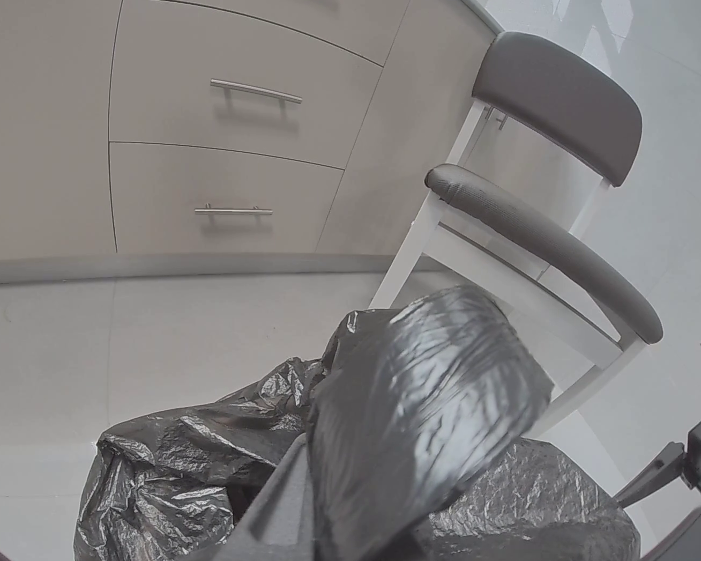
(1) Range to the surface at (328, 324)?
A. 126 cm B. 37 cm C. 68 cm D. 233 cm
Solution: C
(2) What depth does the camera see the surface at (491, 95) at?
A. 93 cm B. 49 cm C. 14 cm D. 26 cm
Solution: B
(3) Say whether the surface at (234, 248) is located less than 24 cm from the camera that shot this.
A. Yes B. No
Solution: B
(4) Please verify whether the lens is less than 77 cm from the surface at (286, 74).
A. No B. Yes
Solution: B
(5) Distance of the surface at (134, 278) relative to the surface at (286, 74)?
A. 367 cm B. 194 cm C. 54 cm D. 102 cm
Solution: C
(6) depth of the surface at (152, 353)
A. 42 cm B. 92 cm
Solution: A
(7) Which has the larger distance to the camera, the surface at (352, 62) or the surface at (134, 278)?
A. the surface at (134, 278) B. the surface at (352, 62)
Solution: A
